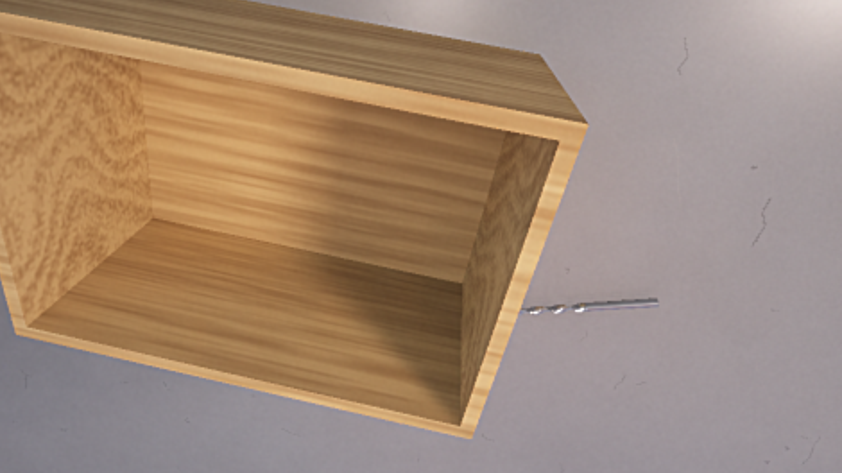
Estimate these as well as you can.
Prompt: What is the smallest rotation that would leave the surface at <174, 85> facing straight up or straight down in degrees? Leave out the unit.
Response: 0

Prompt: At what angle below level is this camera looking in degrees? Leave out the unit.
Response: 61

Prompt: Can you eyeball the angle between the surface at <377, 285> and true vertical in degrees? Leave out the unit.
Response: 0

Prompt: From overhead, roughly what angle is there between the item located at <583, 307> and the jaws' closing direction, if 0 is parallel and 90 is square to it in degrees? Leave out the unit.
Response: 11

